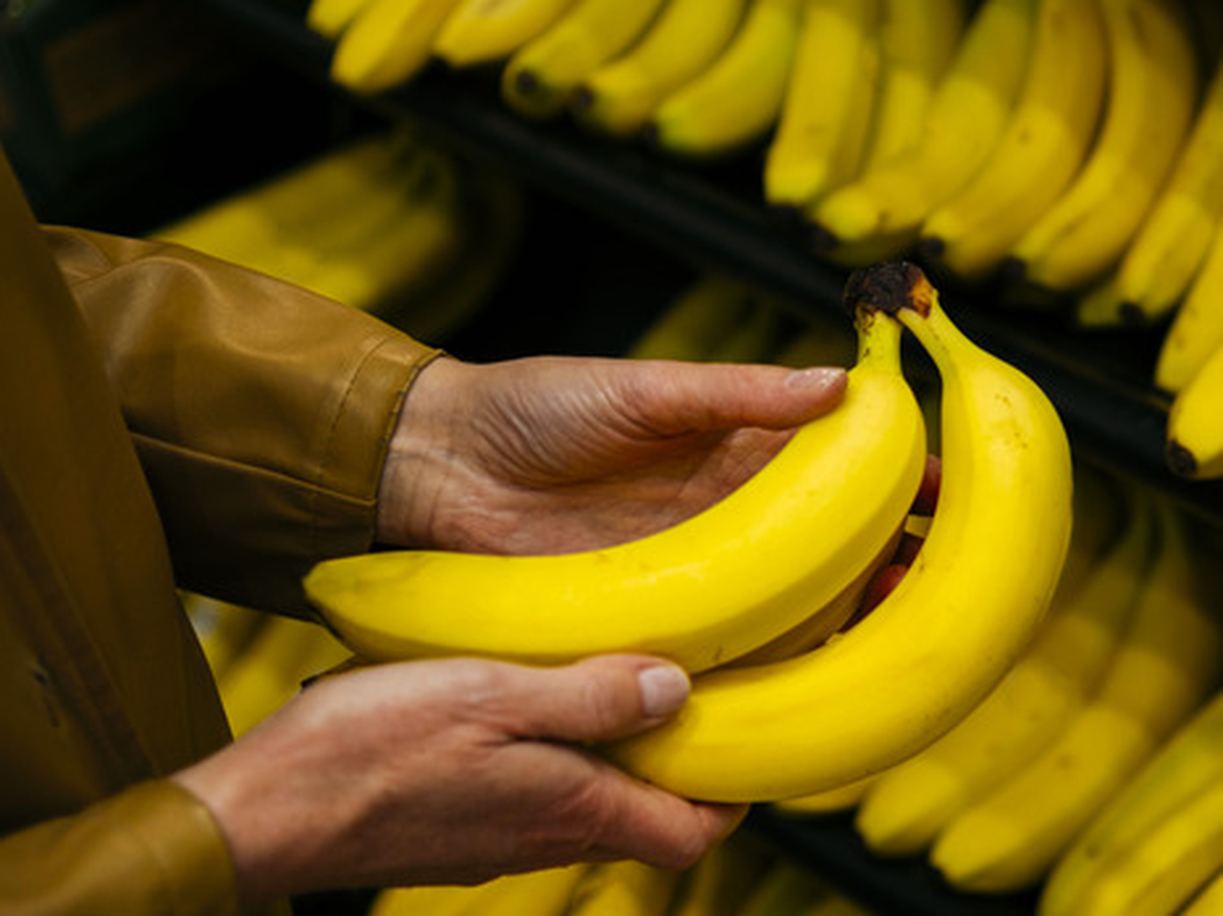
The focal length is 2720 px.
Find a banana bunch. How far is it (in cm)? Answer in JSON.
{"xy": [373, 229], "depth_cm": 126.8}
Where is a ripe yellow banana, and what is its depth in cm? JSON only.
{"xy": [673, 565], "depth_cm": 75.0}
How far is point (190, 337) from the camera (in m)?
0.814
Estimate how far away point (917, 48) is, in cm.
108.2
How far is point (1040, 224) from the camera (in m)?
0.992
